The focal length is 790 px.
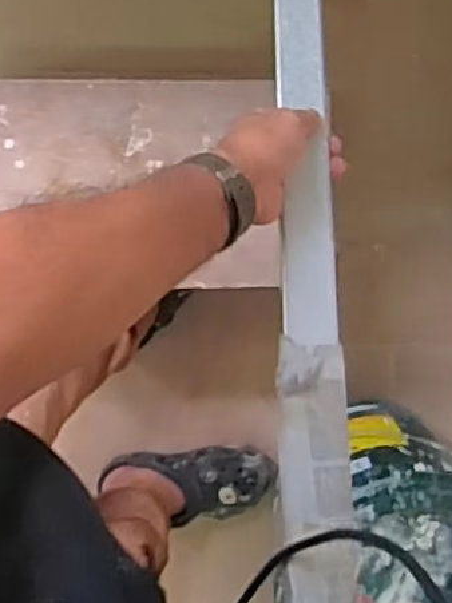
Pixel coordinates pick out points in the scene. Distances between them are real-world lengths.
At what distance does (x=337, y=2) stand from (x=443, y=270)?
42.5 cm

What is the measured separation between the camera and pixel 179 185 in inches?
17.18

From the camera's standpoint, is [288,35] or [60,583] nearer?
[60,583]

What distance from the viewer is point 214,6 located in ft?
3.528

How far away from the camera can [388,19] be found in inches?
42.83

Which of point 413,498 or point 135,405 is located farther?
point 135,405

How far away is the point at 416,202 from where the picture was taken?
1140 mm

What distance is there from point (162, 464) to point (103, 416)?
0.374 feet

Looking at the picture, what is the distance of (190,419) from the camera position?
4.030 ft

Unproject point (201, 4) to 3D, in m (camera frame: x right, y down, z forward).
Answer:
(-0.036, -0.414, 1.079)

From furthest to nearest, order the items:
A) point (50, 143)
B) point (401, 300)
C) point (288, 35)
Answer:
point (401, 300)
point (50, 143)
point (288, 35)

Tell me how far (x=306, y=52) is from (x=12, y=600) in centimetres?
42.4

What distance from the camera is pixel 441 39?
3.566 ft

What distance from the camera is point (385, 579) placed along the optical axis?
936mm

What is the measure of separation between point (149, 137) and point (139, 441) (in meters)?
0.527

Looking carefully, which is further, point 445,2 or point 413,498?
point 445,2

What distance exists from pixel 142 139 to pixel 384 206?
0.422 metres

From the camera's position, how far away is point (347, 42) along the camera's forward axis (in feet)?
3.641

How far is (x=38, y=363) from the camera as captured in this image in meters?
0.358

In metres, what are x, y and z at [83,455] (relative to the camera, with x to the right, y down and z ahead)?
(-0.206, 0.222, 1.245)

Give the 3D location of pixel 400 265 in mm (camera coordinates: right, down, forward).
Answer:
(261, -54, 1174)

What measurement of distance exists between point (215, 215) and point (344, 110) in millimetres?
732

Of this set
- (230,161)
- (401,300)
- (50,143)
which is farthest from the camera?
(401,300)
